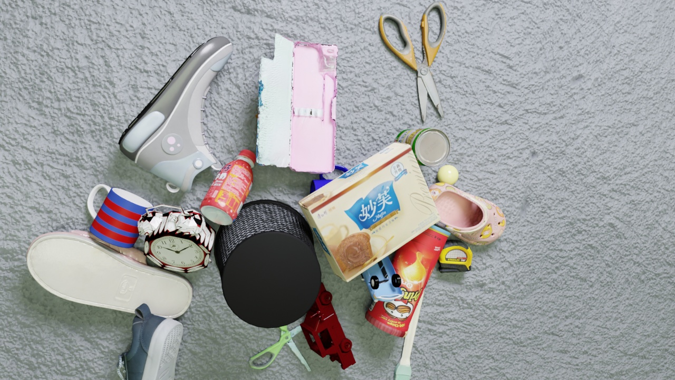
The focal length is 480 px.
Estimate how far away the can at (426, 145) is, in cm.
87.6
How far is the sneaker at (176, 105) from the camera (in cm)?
82.0
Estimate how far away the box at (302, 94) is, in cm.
84.0
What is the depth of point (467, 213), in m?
0.883
